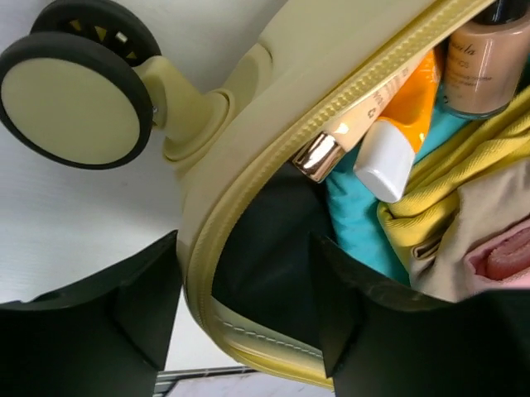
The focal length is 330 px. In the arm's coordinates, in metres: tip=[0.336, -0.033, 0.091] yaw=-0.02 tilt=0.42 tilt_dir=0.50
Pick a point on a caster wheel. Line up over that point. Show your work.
Caster wheel: pixel (70, 99)
Spot straight below the gripper: (206, 154)
Offset right in the picture ≈ -0.053 m
Offset up in the picture ≈ 0.066 m
Picture right, in the arm's axes = (cos(yaw), sin(yaw)) = (cos(-0.02), sin(-0.02)) = (1.000, -0.020)
Picture up, in the arm's axes = (-sin(yaw), cos(yaw)) = (0.020, 1.000)
Move = offset right × picture right + offset up × picture up = -0.053 × (1.000, -0.020) + 0.066 × (0.020, 1.000) = (-0.052, 0.067) m
Target = tip + move = (0.336, -0.033) + (-0.052, 0.067) = (0.284, 0.034) m
Length of the move = √((-0.052)² + 0.067²) = 0.085 m
Already lined up (within 0.02 m)? 0.085 ≥ 0.02, so no
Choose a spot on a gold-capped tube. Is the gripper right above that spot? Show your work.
Gold-capped tube: pixel (319, 158)
Spot straight below the gripper: (206, 154)
Offset right in the picture ≈ 0.041 m
Offset up in the picture ≈ 0.027 m
Picture right, in the arm's axes = (cos(yaw), sin(yaw)) = (cos(-0.02), sin(-0.02)) = (1.000, -0.020)
Picture up, in the arm's axes = (-sin(yaw), cos(yaw)) = (0.020, 1.000)
Move = offset right × picture right + offset up × picture up = 0.041 × (1.000, -0.020) + 0.027 × (0.020, 1.000) = (0.042, 0.026) m
Target = tip + move = (0.336, -0.033) + (0.042, 0.026) = (0.378, -0.007) m
Length of the move = √(0.042² + 0.026²) = 0.049 m
Lined up (within 0.02 m)? 0.049 ≥ 0.02, so no
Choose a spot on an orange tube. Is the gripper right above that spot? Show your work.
Orange tube: pixel (397, 136)
Spot straight below the gripper: (206, 154)
Offset right in the picture ≈ 0.085 m
Offset up in the picture ≈ 0.030 m
Picture right, in the arm's axes = (cos(yaw), sin(yaw)) = (cos(-0.02), sin(-0.02)) = (1.000, -0.020)
Picture up, in the arm's axes = (-sin(yaw), cos(yaw)) = (0.020, 1.000)
Move = offset right × picture right + offset up × picture up = 0.085 × (1.000, -0.020) + 0.030 × (0.020, 1.000) = (0.086, 0.028) m
Target = tip + move = (0.336, -0.033) + (0.086, 0.028) = (0.422, -0.005) m
Length of the move = √(0.086² + 0.028²) = 0.090 m
Lined up (within 0.02 m)? 0.090 ≥ 0.02, so no
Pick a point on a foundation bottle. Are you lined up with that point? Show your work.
Foundation bottle: pixel (489, 58)
Spot straight below the gripper: (206, 154)
Offset right in the picture ≈ 0.134 m
Offset up in the picture ≈ 0.062 m
Picture right, in the arm's axes = (cos(yaw), sin(yaw)) = (cos(-0.02), sin(-0.02)) = (1.000, -0.020)
Picture up, in the arm's axes = (-sin(yaw), cos(yaw)) = (0.020, 1.000)
Move = offset right × picture right + offset up × picture up = 0.134 × (1.000, -0.020) + 0.062 × (0.020, 1.000) = (0.135, 0.059) m
Target = tip + move = (0.336, -0.033) + (0.135, 0.059) = (0.471, 0.026) m
Length of the move = √(0.135² + 0.059²) = 0.147 m
Lined up (within 0.02 m)? 0.147 ≥ 0.02, so no
